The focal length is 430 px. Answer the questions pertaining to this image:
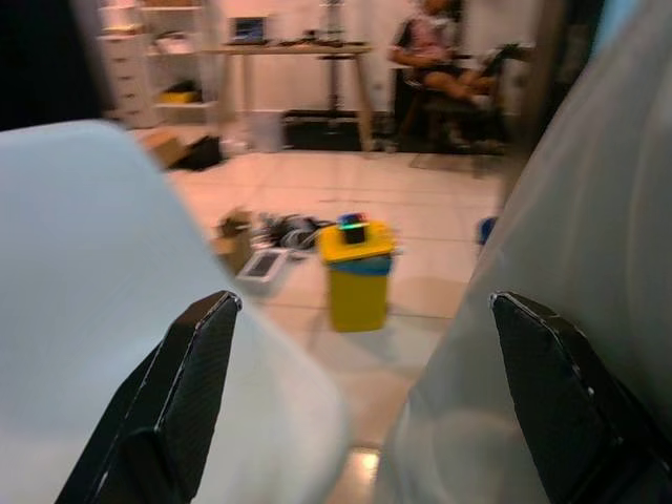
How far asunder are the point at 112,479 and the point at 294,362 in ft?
2.118

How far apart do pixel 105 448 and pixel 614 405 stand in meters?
0.079

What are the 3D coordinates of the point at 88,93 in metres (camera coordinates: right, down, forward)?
(-0.491, -0.304, 0.831)

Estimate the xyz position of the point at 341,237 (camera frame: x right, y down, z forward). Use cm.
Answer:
(0.0, -3.6, 121.4)

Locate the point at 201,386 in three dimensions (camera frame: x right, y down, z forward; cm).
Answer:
(-2.6, 2.5, 8.0)

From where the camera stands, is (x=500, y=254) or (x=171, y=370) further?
(x=500, y=254)

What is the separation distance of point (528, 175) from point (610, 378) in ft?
0.201

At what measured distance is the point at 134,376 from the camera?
7.5 centimetres

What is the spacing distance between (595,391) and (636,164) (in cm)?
4.4

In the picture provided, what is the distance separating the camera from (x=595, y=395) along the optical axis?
7.1 cm

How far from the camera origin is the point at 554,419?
0.078 m

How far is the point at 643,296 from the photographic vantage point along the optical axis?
0.084 m

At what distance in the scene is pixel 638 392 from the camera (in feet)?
0.279

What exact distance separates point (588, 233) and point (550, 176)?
0.019 m

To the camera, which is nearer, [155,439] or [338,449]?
[155,439]

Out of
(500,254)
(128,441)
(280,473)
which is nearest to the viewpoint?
(128,441)

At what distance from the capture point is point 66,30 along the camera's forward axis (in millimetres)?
795

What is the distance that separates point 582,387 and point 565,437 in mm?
10

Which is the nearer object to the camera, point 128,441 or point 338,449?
point 128,441

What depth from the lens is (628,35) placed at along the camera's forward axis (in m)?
0.091

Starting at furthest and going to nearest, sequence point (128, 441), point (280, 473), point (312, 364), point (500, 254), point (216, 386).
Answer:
point (312, 364), point (280, 473), point (500, 254), point (216, 386), point (128, 441)

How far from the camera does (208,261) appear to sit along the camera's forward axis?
27.71 inches

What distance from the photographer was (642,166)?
3.26 inches
